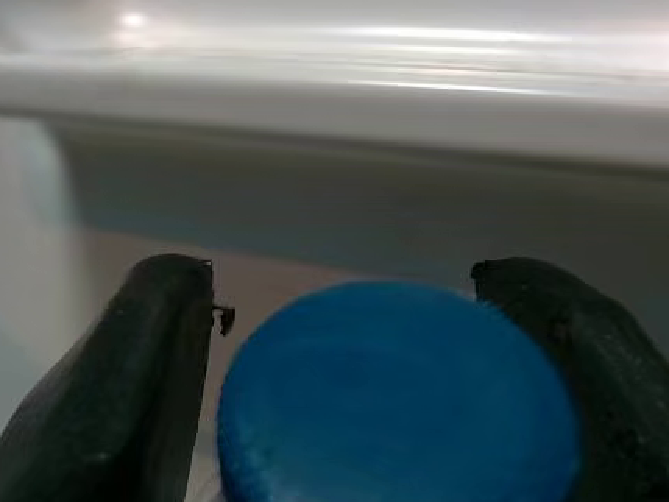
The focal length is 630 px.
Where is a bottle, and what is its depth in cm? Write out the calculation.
Location: (399, 431)
Edge pixels: (217, 438), (579, 438)
Span in pixels = 579 − 217 = 362 px
Actual span ≈ 3.6 cm
Depth = focal length × actual span / span in pixels = 630 × 3.6 / 362 = 6.3 cm
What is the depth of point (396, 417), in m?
0.061
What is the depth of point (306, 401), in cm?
6.2
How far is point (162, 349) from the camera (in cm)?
6.7
